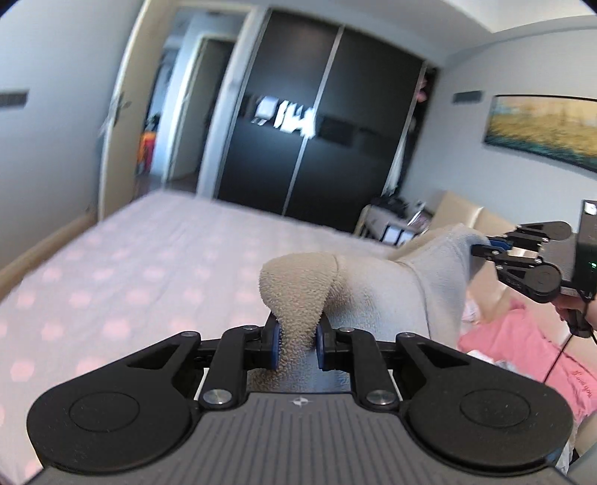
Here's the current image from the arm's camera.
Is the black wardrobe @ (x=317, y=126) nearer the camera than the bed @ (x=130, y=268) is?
No
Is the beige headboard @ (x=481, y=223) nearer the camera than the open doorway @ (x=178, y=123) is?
Yes
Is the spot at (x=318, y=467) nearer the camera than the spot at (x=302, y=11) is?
Yes
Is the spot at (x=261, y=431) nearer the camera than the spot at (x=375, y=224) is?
Yes
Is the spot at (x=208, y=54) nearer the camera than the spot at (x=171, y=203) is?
No
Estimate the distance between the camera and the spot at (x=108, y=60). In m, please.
About 1.22 meters
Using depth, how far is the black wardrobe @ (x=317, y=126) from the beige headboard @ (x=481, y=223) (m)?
About 1.65 meters
